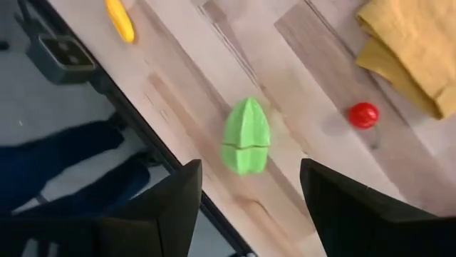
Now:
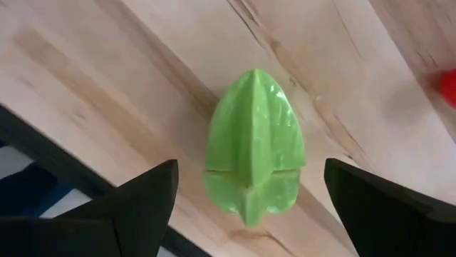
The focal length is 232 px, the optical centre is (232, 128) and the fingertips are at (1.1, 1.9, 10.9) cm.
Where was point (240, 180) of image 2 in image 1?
[236, 145]
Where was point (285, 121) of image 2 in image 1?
[260, 120]
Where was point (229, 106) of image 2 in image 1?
[235, 111]
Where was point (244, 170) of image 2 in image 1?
[238, 140]
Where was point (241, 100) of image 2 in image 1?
[240, 110]
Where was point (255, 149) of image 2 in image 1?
[243, 132]
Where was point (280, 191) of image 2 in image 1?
[256, 157]
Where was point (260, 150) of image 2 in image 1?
[246, 133]
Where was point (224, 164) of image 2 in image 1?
[230, 140]
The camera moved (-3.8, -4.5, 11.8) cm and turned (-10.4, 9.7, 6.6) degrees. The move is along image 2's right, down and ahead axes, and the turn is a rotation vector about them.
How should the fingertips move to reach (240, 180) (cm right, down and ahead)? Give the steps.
Same point in image 1: (236, 145)
Lens distortion: small
With the camera's turn undone = (236, 145) rotated by (10.4, -9.7, -6.6) degrees = (196, 104)
Shift in y = 104 - 180 = -76 px
Pixels from centre = 104 - 128 = -24 px
Depth = (focal length · move down - pixels from centre · move ahead) / shift = (232 · (-4.5) - (-24) · 11.8) / (-76) = (-1044 - (-283.2)) / (-76) = -760.8 / (-76) = 10.0 cm
Right of the camera = (x - centre x) · depth / focal length = (240 - 232) · 10.0 / 232 = 0.3 cm
Down from the camera = (y - centre y) · depth / focal length = (180 - 128) · 10.0 / 232 = 2.2 cm
Offset = (right, down, depth) - fingertips = (0.3, 2.2, 10.0) - (1.1, 1.9, 10.9) = (-0.8, 0.3, -0.9) cm
Between the fingers? yes
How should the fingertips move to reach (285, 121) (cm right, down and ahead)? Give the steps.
Same point in image 1: (260, 120)
Lens distortion: small
With the camera's turn undone = (260, 120) rotated by (10.4, -9.7, -6.6) degrees = (217, 76)
Shift in x = 217 - 285 = -68 px
Pixels from centre = 217 - 232 = -15 px
Depth = (focal length · move right - pixels from centre · move ahead) / shift = (232 · (-3.8) - (-15) · 11.8) / (-68) = (-881.6 - (-177)) / (-68) = -704.6 / (-68) = 10.4 cm
Right of the camera = (x - centre x) · depth / focal length = (285 - 232) · 10.4 / 232 = 2.4 cm
Down from the camera = (y - centre y) · depth / focal length = (121 - 128) · 10.4 / 232 = -0.3 cm
Offset = (right, down, depth) - fingertips = (2.4, -0.3, 10.4) - (1.1, 1.9, 10.9) = (1.3, -2.2, -0.5) cm
Between the fingers? no
